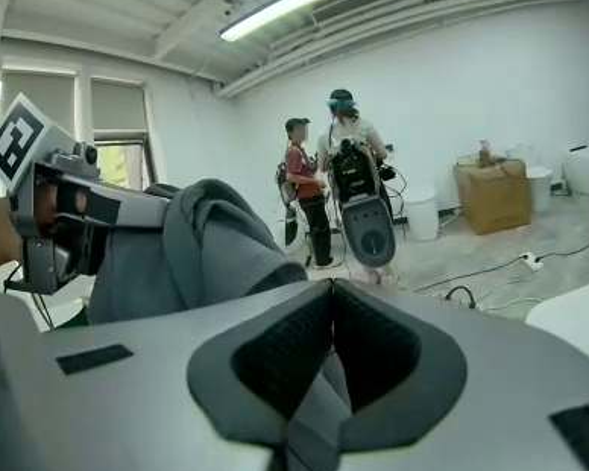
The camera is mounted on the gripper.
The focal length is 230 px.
Depth check: which is nearer the camera, point (204, 34) or point (495, 259)?
point (495, 259)

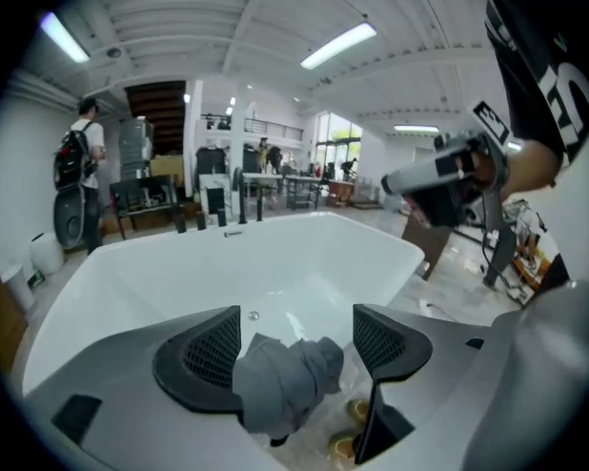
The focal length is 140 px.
Depth check: which is nearer the camera, point (251, 209) or point (181, 276)?
point (181, 276)

